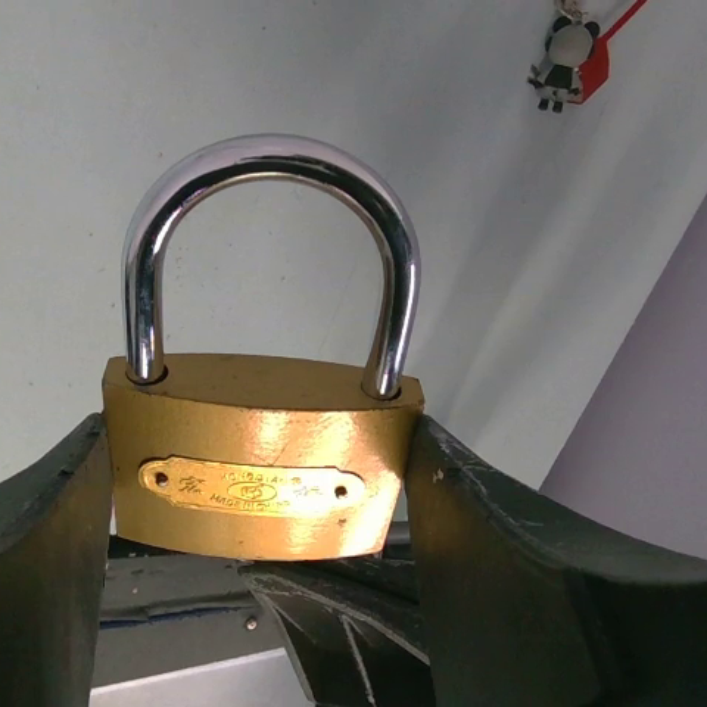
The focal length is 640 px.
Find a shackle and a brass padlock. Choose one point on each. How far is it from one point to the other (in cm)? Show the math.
Shackle: at (252, 158), depth ≈ 10.6 cm
Brass padlock: at (261, 441), depth ≈ 13.1 cm
Difference across the image ≈ 5.1 cm
Depth difference = 13.1 − 10.6 = 2.5 cm
Total distance = √(difference across the image² + depth difference²) = √(5.1² + 2.5²) = 5.7 cm
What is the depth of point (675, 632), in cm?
5.0
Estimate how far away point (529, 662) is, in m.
0.074
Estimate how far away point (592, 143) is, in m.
0.506
